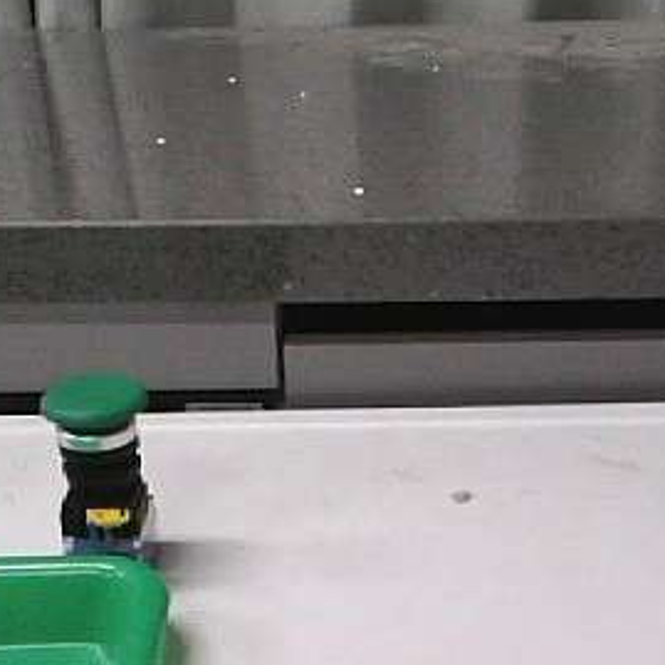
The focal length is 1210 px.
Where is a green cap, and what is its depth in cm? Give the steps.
Pixel: (85, 404)
Endpoints: (40, 404), (147, 404)
Span in pixels = 147 - 40 = 107 px
Actual span ≈ 3.7 cm
Distance = focal length × actual span / span in pixels = 1210 × 3.7 / 107 = 41.8 cm
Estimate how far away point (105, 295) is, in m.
0.565
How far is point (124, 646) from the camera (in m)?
0.395
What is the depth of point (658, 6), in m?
1.080
